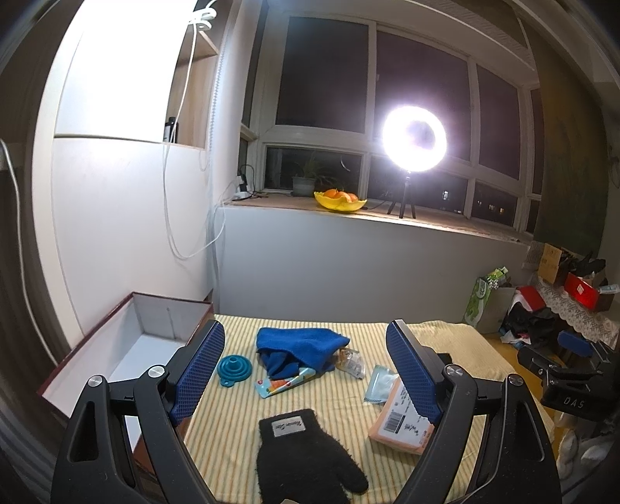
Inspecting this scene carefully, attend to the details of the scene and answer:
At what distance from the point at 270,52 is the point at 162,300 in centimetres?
162.7

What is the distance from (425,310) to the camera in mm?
915

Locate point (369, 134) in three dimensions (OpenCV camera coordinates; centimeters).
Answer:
(40.6, -78.0, 135.7)

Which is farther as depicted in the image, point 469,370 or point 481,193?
point 481,193

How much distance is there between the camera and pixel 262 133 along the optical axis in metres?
1.340

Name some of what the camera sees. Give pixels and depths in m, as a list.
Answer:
- striped yellow cloth [233,423]: 0.266 m
- black knit glove [306,458]: 0.207 m
- colourful sachet [283,384]: 0.341 m
- teal funnel [233,368]: 0.359 m
- open red-sided box [128,349]: 0.346 m
- blue towel [300,345]: 0.384 m

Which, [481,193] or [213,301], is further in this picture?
[481,193]

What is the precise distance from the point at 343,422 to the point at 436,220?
39.96 inches

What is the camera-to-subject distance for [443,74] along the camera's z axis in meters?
1.196

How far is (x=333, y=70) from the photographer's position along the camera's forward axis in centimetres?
122.6

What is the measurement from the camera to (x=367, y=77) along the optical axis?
1.234 m

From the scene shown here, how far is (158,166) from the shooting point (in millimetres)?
433

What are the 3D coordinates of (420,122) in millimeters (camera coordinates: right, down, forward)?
(466, -541, 777)

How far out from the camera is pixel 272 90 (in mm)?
1253

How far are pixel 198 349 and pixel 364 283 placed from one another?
829 mm

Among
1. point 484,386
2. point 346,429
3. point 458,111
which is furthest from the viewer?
point 458,111

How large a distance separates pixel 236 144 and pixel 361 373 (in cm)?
98.8

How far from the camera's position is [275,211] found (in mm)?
796
